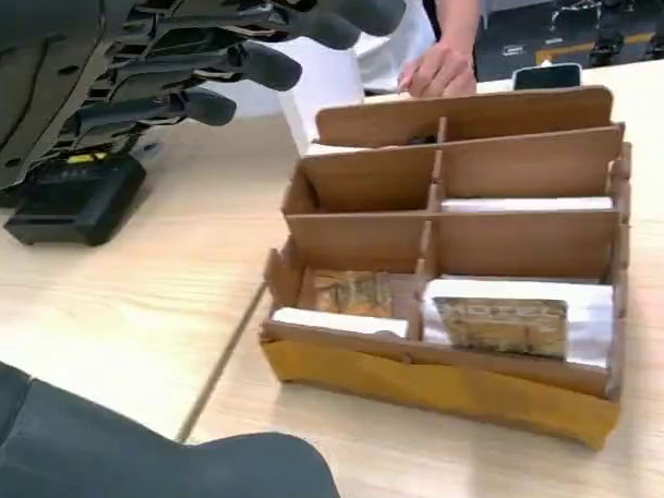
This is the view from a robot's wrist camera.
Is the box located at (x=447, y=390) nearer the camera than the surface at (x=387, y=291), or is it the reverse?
The box located at (x=447, y=390).
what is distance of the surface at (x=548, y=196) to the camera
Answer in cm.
30.1 cm.
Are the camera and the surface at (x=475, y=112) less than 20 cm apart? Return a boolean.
False
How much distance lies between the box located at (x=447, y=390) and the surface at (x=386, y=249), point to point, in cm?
9.3 cm.
